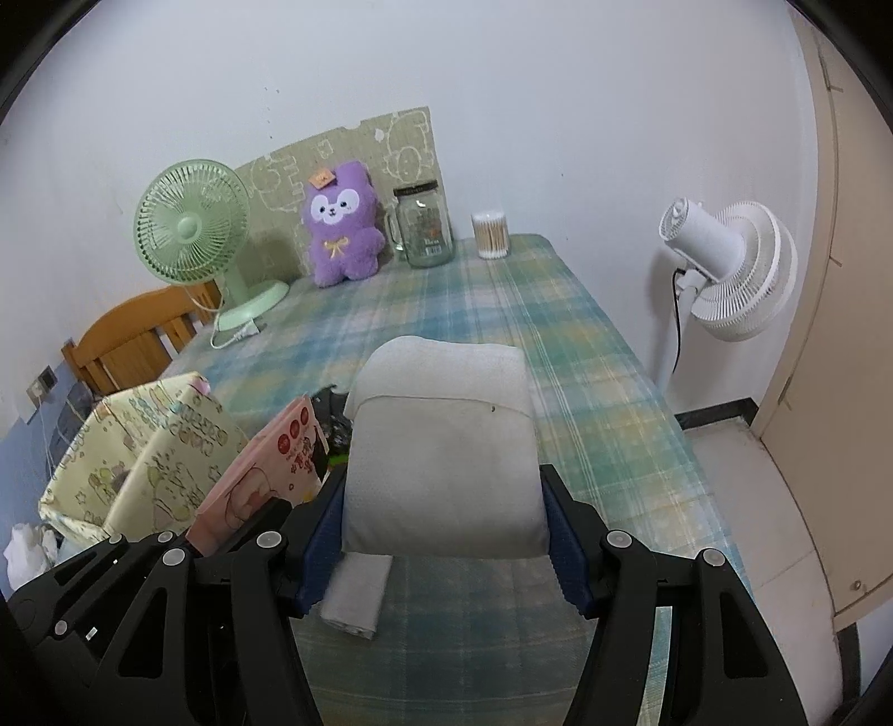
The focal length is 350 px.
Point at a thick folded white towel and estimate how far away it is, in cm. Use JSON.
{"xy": [441, 436], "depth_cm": 11.3}
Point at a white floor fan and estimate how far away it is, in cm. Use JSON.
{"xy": [726, 268], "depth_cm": 42.3}
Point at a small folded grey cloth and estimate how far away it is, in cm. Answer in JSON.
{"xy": [358, 592], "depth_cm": 16.2}
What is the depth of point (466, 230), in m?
0.610
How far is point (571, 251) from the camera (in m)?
0.626
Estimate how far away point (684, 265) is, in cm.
49.6
